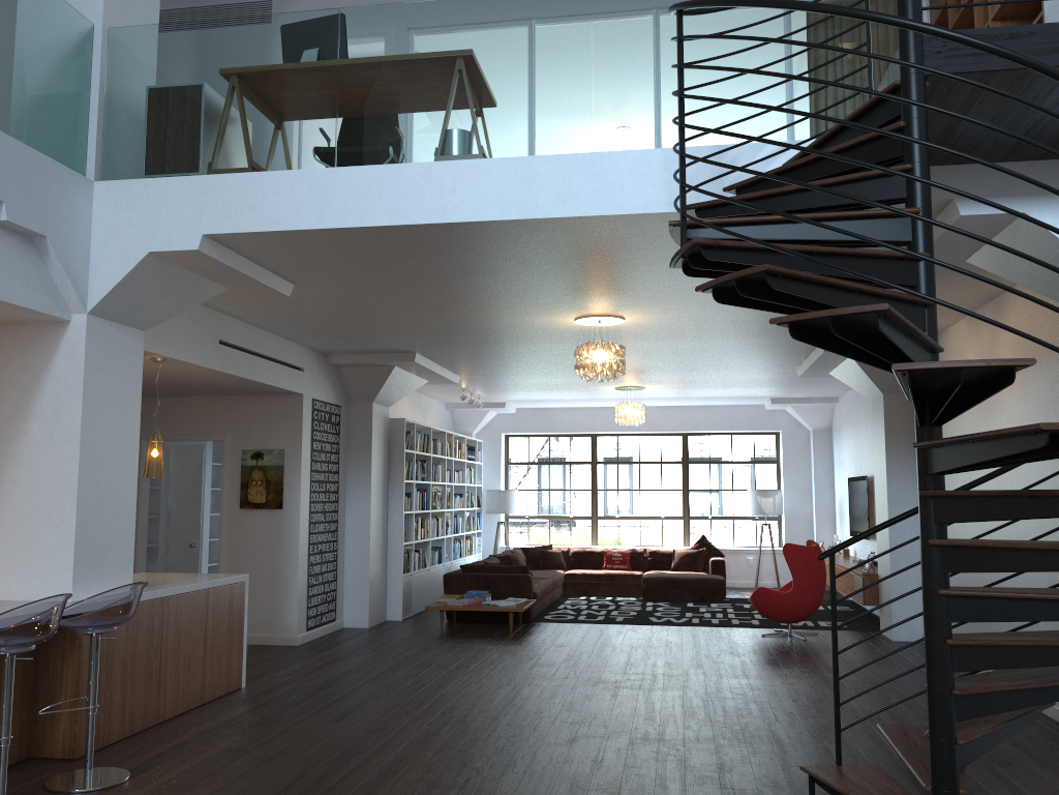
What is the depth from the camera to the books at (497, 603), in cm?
1020.0
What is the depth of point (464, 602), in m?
10.26
